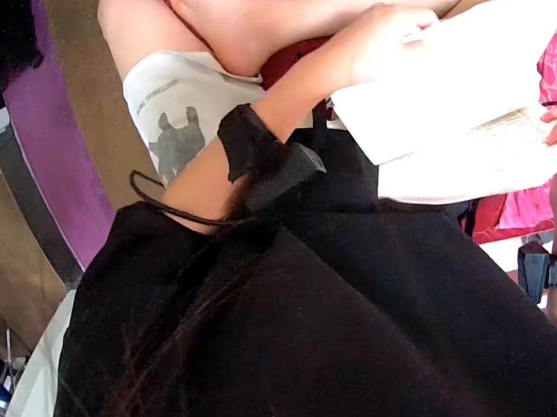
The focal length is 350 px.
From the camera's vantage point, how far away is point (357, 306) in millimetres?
272

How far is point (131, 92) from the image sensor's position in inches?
17.17

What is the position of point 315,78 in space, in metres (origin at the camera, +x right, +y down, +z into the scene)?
(0.027, -0.107, 0.277)

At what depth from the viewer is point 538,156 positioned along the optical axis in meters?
0.26

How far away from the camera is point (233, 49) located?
0.43 metres

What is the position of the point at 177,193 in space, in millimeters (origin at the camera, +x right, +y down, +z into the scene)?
(-94, -13, 316)

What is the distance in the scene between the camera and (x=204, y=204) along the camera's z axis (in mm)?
313

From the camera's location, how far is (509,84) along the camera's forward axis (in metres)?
0.34

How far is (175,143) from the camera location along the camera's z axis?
0.44 meters

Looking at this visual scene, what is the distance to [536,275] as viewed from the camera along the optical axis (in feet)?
0.97

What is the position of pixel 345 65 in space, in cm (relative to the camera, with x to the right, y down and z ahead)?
(4.9, -11.6, 26.7)

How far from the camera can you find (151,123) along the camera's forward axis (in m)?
0.44
